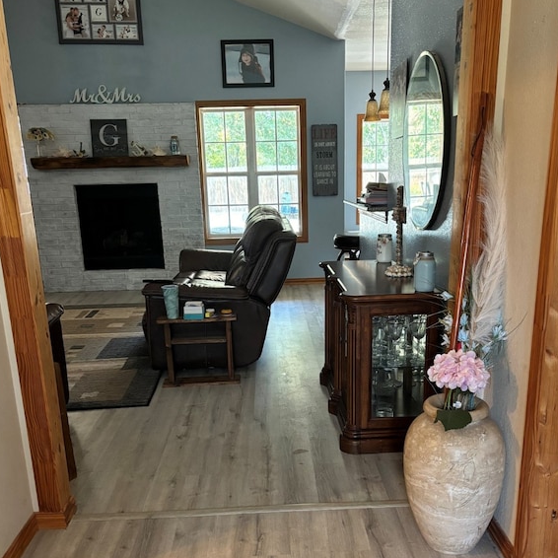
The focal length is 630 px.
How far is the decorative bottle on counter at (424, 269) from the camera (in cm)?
297.5
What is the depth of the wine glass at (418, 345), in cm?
308.8
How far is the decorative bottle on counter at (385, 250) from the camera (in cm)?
365.4
